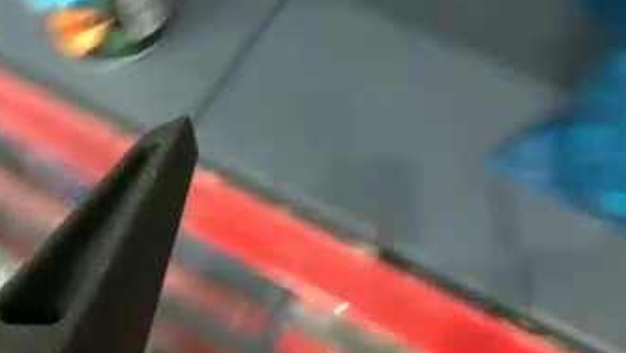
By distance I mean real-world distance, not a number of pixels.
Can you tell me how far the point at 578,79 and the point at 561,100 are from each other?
0.017m

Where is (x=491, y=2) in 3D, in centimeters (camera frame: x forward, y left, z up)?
(32.9, -9.9, 9.7)

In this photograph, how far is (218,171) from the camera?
30.3cm

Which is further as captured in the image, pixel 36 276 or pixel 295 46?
pixel 295 46

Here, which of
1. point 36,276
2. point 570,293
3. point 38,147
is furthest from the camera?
point 38,147

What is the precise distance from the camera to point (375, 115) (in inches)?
12.08

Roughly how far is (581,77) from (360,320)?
0.168m

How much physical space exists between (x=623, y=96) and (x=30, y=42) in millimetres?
292

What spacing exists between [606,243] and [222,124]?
7.54 inches

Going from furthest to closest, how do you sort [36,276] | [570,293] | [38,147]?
[38,147], [570,293], [36,276]

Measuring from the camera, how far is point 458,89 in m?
0.309

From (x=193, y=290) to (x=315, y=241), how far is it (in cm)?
7.9

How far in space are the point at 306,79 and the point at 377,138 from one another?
49 mm

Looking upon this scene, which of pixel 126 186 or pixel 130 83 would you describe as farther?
pixel 130 83

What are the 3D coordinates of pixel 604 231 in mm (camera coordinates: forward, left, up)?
(273, -136, -26)

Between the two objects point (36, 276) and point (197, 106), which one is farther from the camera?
point (197, 106)

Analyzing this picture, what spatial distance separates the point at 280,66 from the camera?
321 millimetres

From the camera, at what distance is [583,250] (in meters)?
0.271

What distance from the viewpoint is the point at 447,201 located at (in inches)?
11.25

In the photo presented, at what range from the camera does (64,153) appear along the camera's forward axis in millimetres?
336

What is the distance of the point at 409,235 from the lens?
281 mm

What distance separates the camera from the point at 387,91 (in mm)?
312

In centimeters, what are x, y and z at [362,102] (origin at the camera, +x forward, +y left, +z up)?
(31.0, -2.6, 3.8)
